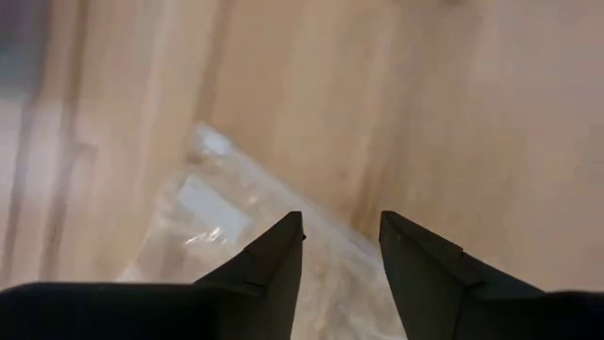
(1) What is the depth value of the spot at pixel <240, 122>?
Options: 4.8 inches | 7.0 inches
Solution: 7.0 inches
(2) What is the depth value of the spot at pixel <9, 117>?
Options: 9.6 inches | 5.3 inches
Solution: 9.6 inches
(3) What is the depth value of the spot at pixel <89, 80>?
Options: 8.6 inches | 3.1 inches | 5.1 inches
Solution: 8.6 inches
